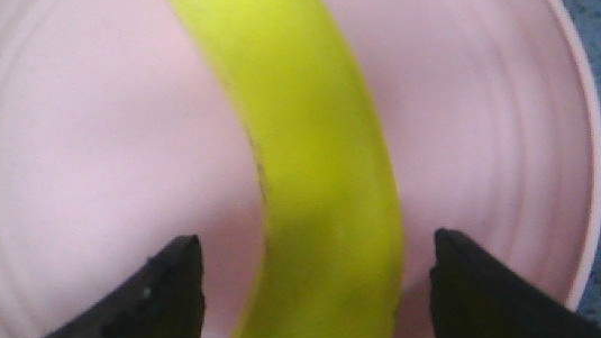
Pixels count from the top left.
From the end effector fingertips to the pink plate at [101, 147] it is 89 millimeters.
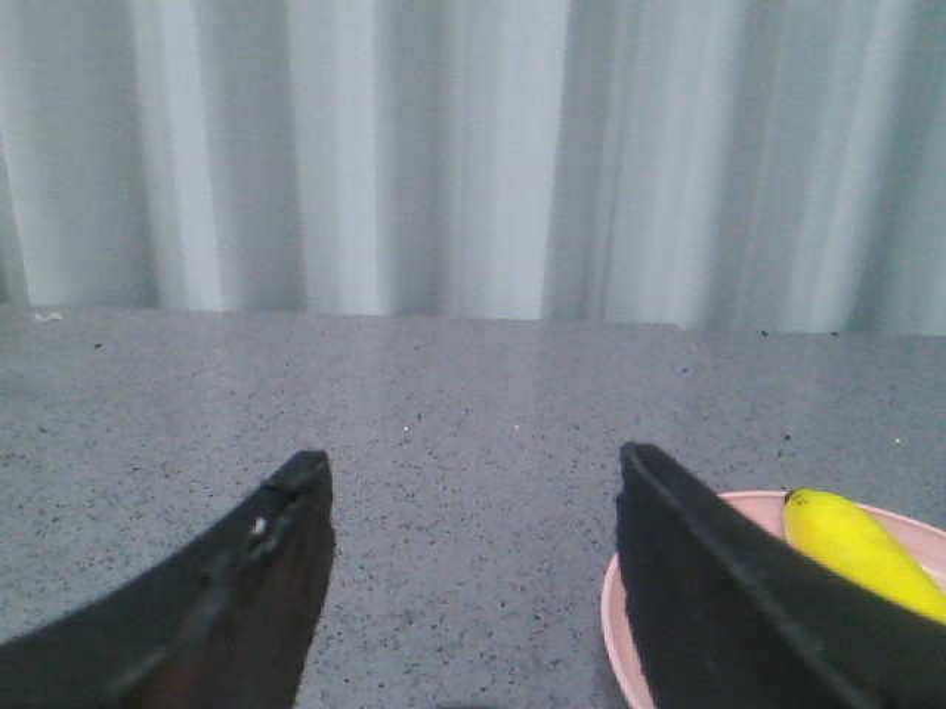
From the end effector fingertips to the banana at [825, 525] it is 279 millimeters.
